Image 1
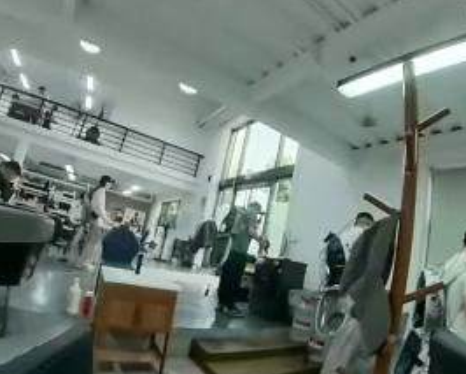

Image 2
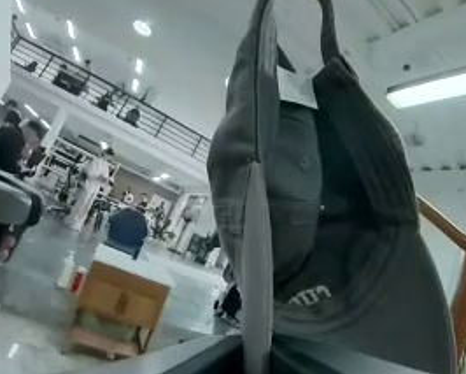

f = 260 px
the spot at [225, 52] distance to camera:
2.38 metres.
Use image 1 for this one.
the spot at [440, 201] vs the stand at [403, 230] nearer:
The stand at [403, 230].
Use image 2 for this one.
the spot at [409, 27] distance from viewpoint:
1.41 metres.
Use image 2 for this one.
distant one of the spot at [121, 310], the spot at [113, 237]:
The spot at [113, 237].
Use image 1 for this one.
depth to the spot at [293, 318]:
2.94 metres.
